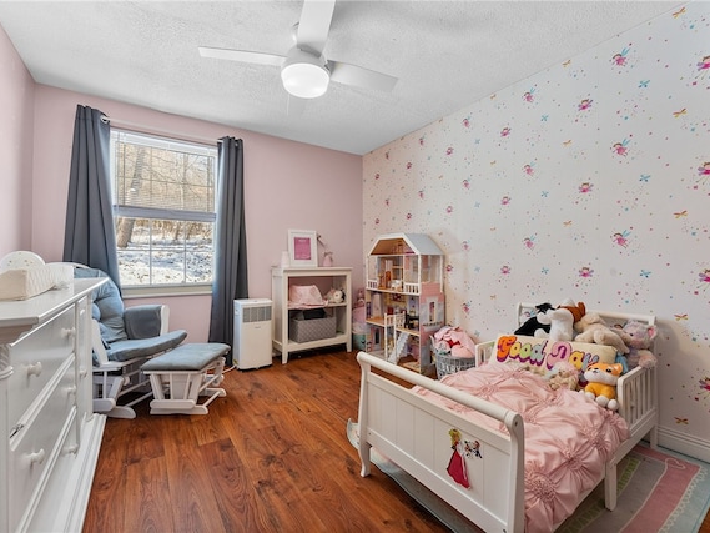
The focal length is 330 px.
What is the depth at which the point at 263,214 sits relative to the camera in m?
3.58

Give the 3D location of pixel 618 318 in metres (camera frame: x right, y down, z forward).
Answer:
(1.64, 0.33, 2.09)

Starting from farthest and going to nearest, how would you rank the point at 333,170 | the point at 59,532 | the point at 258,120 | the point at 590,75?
1. the point at 333,170
2. the point at 258,120
3. the point at 590,75
4. the point at 59,532

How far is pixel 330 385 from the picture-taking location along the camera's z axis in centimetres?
280

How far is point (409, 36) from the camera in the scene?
2.03 m

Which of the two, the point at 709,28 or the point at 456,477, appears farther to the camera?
the point at 709,28

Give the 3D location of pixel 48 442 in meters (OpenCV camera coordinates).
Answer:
(-1.04, 0.60, 1.11)

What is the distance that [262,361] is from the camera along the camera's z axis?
319 cm

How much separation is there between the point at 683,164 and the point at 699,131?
0.17m

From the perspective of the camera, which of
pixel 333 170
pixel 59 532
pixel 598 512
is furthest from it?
pixel 333 170

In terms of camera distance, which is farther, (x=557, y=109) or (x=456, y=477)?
(x=557, y=109)

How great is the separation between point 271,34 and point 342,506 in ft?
8.43

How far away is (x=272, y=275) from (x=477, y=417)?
2.69 metres

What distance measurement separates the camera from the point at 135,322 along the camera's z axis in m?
2.61

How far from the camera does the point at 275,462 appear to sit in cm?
176

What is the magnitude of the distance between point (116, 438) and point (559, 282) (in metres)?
3.04

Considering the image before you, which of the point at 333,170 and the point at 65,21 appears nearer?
the point at 65,21

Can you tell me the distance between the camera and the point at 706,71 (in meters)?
1.77

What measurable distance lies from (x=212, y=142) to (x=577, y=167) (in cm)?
316

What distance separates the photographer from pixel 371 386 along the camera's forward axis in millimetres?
1648

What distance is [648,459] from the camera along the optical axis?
182 cm

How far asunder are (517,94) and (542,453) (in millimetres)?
2531

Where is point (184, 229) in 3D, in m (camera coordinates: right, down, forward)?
(-1.70, -0.37, 3.25)
